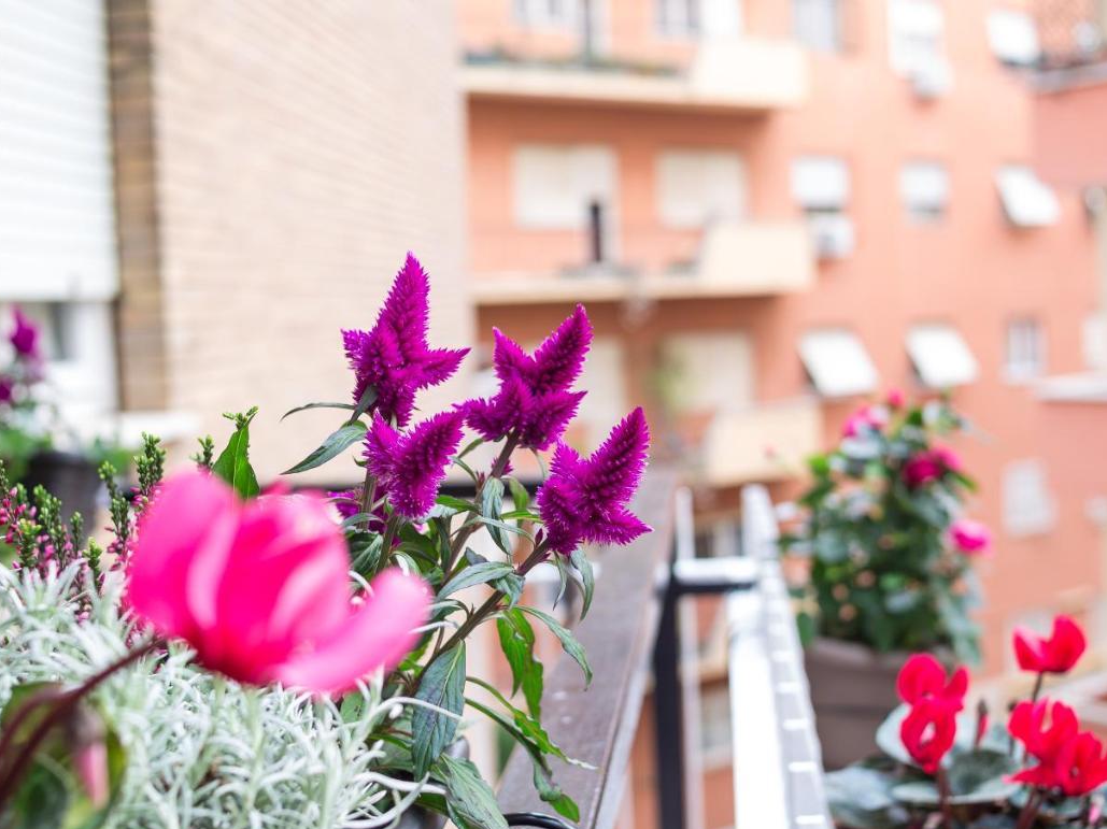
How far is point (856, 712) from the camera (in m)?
2.275
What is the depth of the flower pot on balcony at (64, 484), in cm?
205.1
